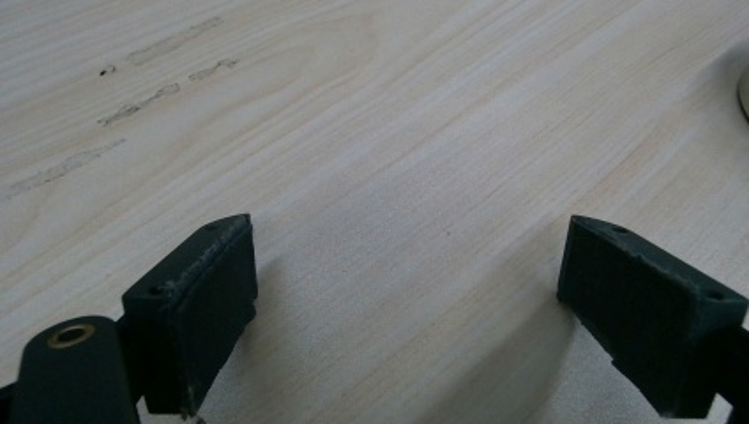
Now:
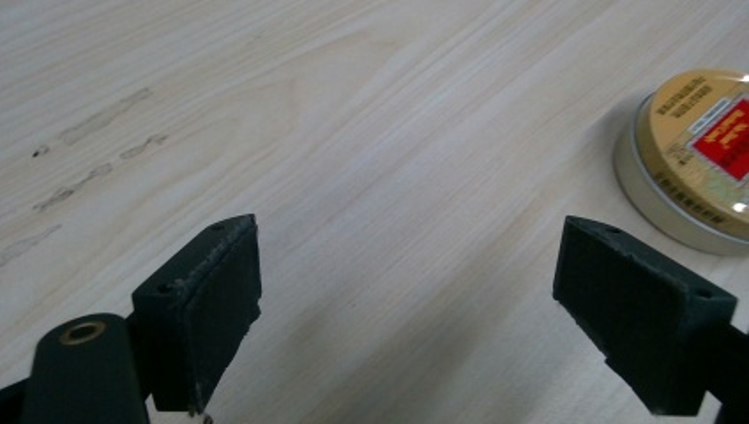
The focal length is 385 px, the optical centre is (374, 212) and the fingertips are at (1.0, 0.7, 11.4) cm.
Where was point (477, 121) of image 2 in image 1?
[575, 57]
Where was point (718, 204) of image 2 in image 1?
out of view
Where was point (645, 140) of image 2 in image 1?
out of view
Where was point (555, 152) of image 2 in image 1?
[667, 90]
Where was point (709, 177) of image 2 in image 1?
out of view
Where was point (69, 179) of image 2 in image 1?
[136, 96]
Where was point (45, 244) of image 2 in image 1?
[108, 157]
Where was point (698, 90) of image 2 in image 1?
out of view
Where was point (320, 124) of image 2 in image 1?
[402, 55]
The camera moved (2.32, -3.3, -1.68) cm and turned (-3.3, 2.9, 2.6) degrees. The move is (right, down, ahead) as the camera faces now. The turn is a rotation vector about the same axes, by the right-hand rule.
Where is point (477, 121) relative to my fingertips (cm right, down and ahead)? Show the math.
In image 1: (575, 57)
Lens distortion: small
Without the rotation = (575, 57) rotated by (3.3, -2.9, -2.6) degrees = (548, 26)
Shift in y = 26 - 121 = -95 px
Pixels from centre = 26 - 212 = -186 px
Depth = (focal length * move down - pixels from centre * move ahead) / shift = (385 * (-3.3) - (-186) * (-1.68)) / (-95) = (-1270.5 - 312.48) / (-95) = -1582.98 / (-95) = 16.7 cm
Right of the camera = (x - centre x) * depth / focal length = (477 - 374) * 16.7 / 385 = 4.5 cm
Down from the camera = (y - centre y) * depth / focal length = (121 - 212) * 16.7 / 385 = -3.9 cm
Offset = (right, down, depth) - fingertips = (4.5, -3.9, 16.7) - (1.0, 0.7, 11.4) = (3.5, -4.6, 5.3) cm
Would the fingertips close on that exact spot? no
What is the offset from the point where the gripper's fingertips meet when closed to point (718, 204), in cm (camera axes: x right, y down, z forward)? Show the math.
In image 1: out of view, so can't triangulate
Depth by eye: about 12.3 cm
Right of the camera = (x - centre x) * depth / focal length = (718 - 374) * 12.3 / 385 = 11.0 cm
Down from the camera = (y - centre y) * depth / focal length = (204 - 212) * 12.3 / 385 = -0.3 cm
Offset = (right, down, depth) - fingertips = (11.0, -0.3, 12.3) - (1.0, 0.7, 11.4) = (10.0, -1.0, 0.9) cm
Would the fingertips close on that exact spot? no
